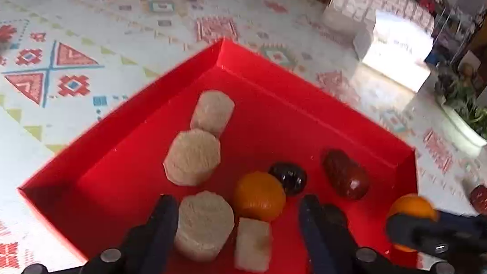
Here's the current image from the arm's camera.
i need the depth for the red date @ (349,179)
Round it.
~8 in
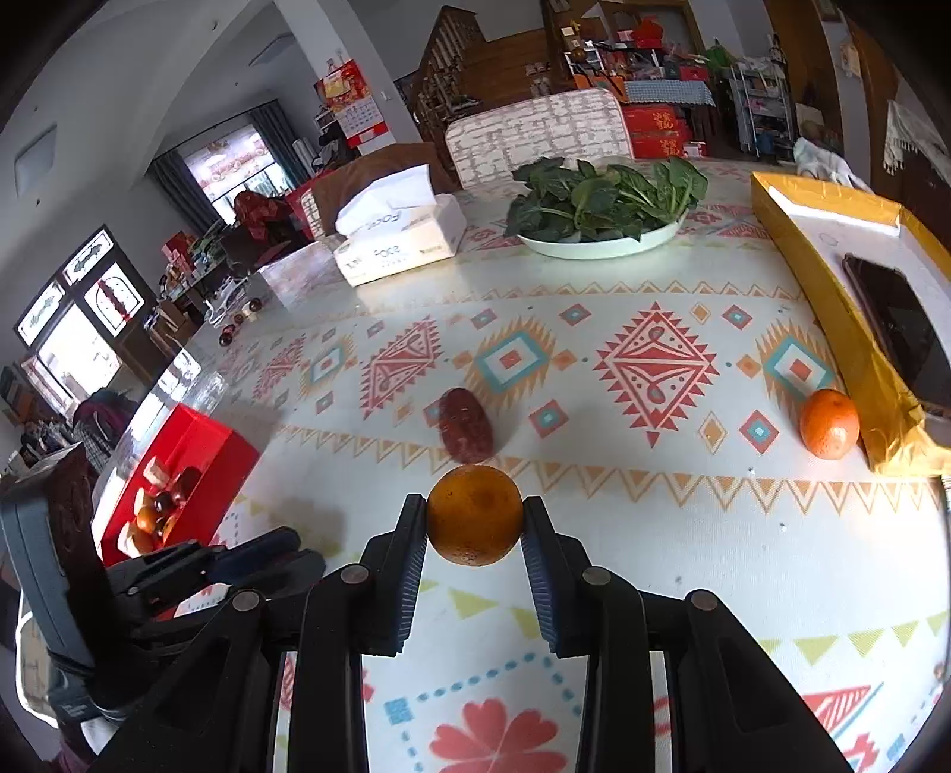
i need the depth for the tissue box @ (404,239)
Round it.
~14 in
